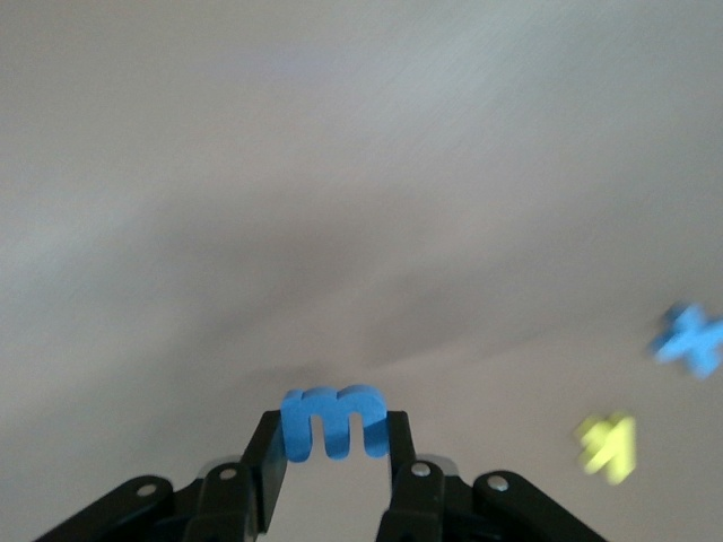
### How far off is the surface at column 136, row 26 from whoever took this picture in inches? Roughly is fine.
7 inches

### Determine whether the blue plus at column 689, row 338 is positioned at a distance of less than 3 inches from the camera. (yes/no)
no

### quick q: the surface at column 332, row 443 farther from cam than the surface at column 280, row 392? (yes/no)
no

